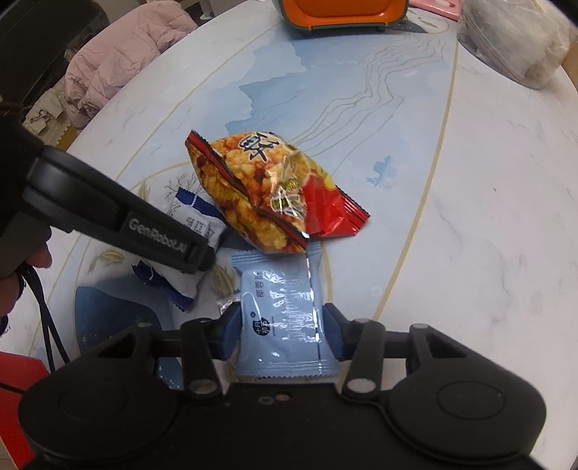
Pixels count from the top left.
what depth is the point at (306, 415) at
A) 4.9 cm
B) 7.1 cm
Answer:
A) 4.9 cm
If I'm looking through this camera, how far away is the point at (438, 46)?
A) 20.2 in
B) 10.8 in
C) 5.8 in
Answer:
B) 10.8 in
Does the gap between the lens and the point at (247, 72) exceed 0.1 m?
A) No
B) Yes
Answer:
B) Yes
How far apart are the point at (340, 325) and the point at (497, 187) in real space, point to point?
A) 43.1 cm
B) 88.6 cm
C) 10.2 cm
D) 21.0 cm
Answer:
D) 21.0 cm
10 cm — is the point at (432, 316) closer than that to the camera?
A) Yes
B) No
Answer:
B) No
